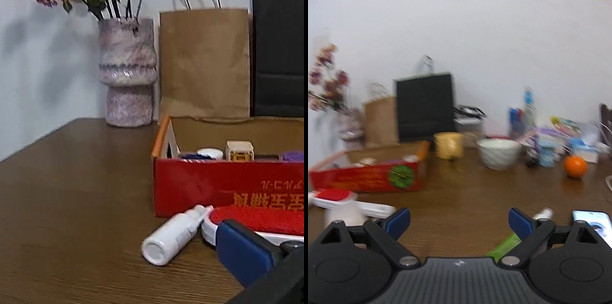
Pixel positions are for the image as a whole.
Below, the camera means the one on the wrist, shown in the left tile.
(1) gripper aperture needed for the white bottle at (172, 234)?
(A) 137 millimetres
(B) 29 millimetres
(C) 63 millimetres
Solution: (B)
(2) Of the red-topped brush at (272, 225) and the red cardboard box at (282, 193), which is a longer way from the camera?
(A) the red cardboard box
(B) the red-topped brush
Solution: (A)
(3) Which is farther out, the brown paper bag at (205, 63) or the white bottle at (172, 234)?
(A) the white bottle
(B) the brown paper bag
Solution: (B)
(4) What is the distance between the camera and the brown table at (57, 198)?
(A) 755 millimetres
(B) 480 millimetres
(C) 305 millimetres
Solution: (B)
